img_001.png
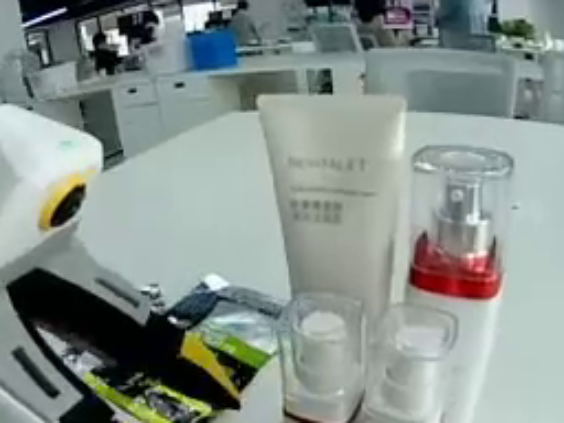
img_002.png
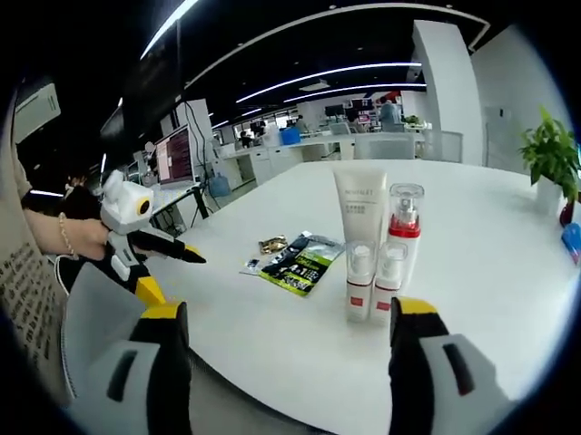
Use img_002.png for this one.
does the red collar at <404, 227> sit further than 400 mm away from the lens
no

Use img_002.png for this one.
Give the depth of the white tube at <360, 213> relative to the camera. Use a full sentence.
The z-distance from the camera to the white tube at <360, 213> is 202 mm.

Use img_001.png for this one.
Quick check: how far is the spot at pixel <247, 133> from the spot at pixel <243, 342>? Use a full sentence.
The spot at pixel <247, 133> and the spot at pixel <243, 342> sit about 722 mm from each other.

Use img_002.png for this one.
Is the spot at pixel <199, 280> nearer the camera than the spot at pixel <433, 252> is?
no

